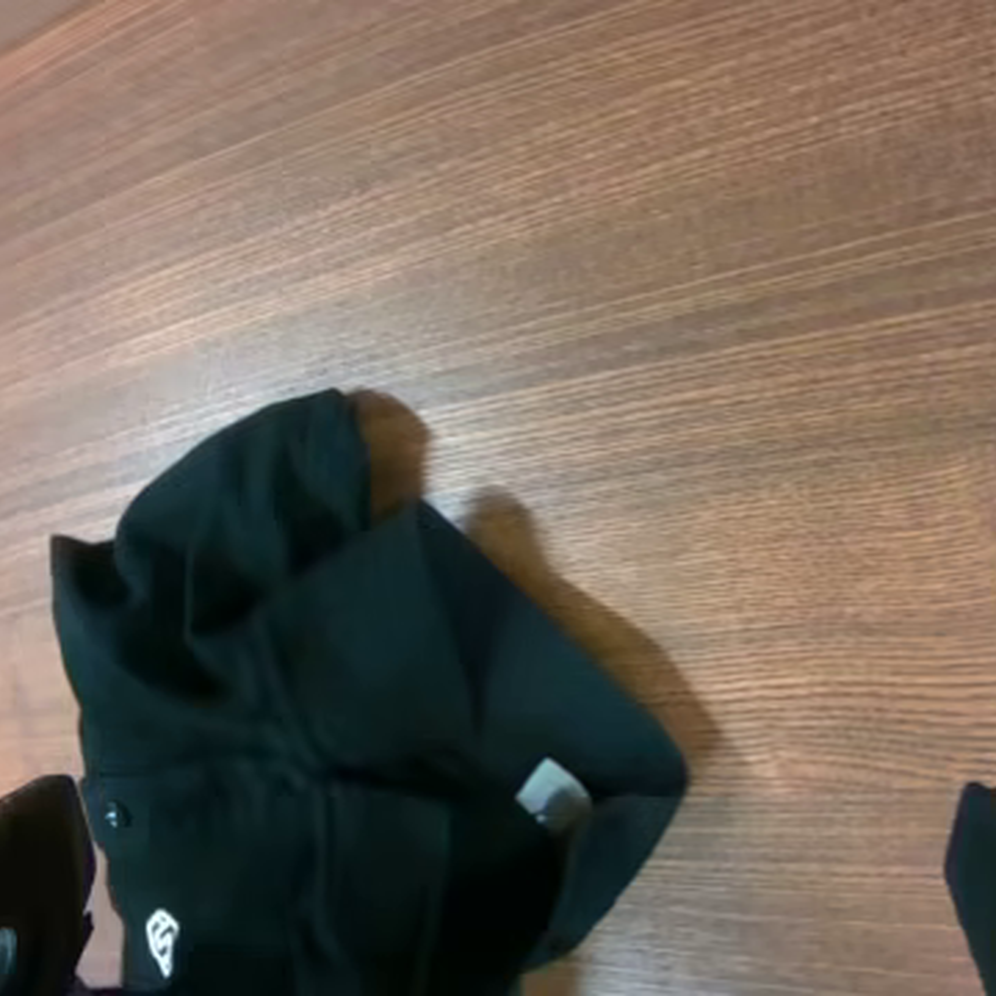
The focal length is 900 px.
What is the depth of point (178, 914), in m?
0.322
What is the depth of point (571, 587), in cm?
32.4
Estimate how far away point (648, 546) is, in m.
0.313
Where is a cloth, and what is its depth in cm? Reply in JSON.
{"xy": [336, 690], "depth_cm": 32.4}
